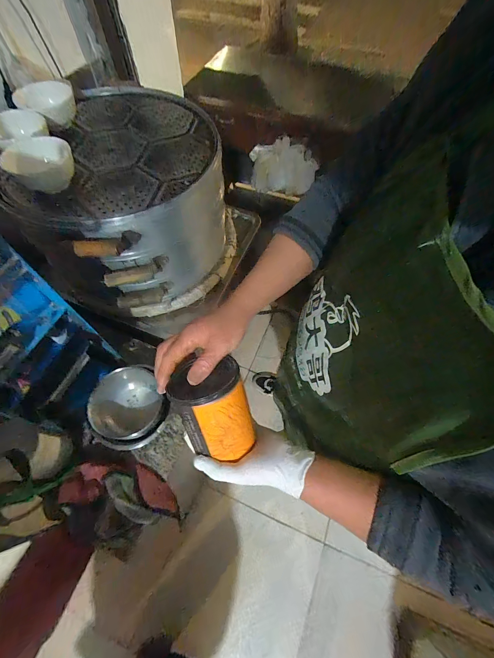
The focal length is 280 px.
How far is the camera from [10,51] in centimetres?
71.5

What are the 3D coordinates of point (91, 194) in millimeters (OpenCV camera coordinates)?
(-338, -293, 603)

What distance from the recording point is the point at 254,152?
4.722ft

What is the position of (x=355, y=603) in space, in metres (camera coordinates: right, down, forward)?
(0.453, 1.151, 1.164)

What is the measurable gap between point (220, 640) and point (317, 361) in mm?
1412

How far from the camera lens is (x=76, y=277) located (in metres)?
0.71

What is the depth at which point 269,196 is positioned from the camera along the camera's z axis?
1.69m

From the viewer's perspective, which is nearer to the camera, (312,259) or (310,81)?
(312,259)

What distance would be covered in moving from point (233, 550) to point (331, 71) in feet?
6.93

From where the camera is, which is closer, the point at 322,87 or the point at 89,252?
the point at 89,252

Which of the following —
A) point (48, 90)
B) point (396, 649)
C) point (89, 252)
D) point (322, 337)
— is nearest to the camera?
point (322, 337)

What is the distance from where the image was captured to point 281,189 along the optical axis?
1664 millimetres

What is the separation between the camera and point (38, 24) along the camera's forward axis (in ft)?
2.48

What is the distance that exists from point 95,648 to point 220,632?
0.48 meters

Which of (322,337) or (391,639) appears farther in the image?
(391,639)

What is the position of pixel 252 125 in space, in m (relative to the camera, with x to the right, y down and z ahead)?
(0.028, -1.114, 1.521)

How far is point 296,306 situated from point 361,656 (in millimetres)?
1462

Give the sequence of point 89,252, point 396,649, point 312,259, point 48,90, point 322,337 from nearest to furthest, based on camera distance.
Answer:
point 322,337 < point 312,259 < point 89,252 < point 48,90 < point 396,649

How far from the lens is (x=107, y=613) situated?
3.713ft

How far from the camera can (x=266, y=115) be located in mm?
1457

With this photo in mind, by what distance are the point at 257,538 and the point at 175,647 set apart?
0.47 m

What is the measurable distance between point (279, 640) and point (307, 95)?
232.0 cm

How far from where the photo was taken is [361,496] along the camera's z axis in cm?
35.7
